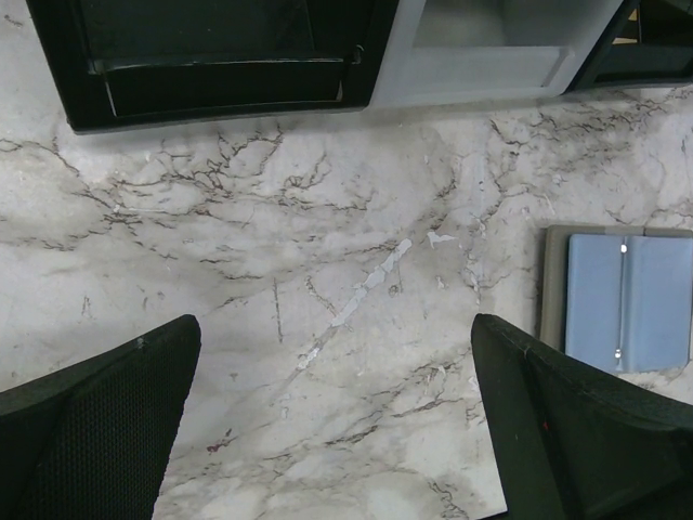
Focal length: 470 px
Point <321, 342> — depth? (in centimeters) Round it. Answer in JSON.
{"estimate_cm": 24}

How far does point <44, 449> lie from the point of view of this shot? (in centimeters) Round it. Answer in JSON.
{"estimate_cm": 8}

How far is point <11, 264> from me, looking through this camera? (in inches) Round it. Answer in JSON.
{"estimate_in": 7}

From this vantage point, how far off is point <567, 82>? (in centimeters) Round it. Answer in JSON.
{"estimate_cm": 25}

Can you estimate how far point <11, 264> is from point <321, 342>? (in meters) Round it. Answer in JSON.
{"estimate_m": 0.14}

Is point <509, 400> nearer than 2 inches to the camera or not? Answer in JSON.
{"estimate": false}

